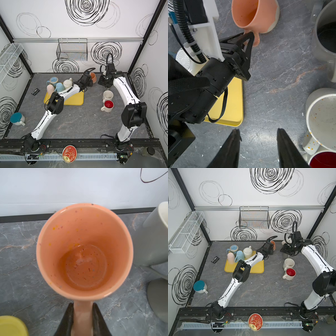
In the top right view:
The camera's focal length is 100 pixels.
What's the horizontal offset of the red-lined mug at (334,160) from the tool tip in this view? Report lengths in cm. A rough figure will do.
Probably 18 cm right.
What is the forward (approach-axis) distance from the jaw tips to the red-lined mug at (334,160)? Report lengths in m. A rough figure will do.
Approx. 0.07 m.
